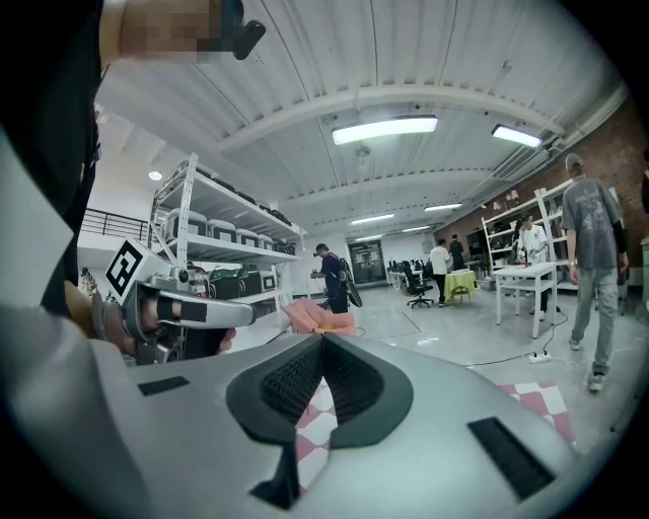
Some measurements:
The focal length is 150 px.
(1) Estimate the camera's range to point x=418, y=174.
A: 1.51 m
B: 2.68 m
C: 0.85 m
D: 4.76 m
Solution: B
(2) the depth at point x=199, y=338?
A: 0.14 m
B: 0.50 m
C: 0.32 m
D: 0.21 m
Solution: A
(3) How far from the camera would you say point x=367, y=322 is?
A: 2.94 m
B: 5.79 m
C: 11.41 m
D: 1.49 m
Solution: A
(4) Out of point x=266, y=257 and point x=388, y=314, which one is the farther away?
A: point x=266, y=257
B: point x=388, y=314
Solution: B
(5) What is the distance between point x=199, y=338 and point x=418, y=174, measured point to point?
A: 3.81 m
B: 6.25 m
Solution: A
